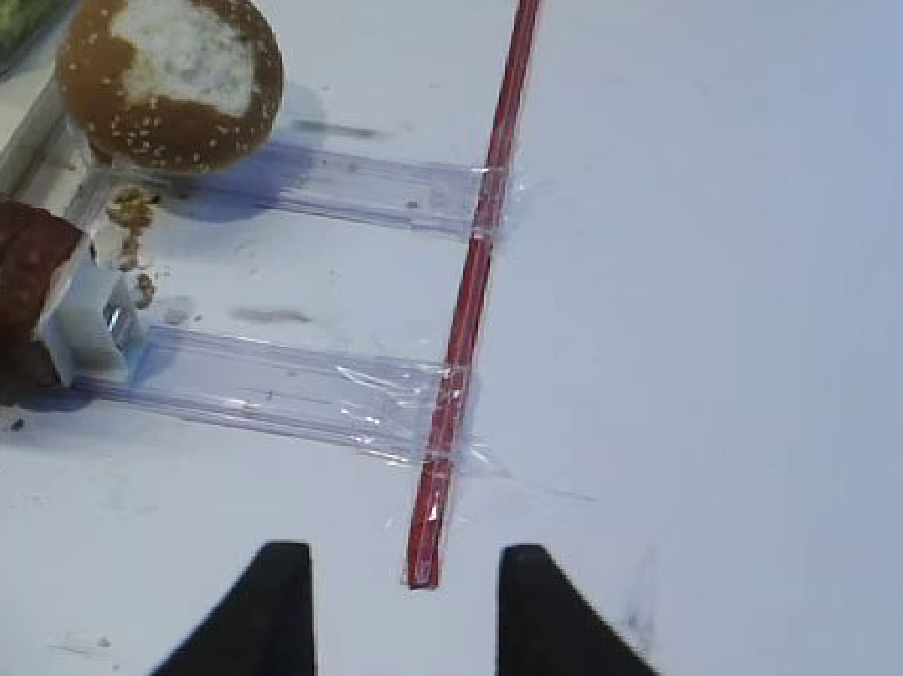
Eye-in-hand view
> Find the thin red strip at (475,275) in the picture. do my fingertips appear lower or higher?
lower
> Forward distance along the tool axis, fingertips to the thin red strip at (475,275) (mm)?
264
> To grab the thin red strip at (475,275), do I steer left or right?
right
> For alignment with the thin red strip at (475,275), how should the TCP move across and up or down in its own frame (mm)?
right 30, down 33
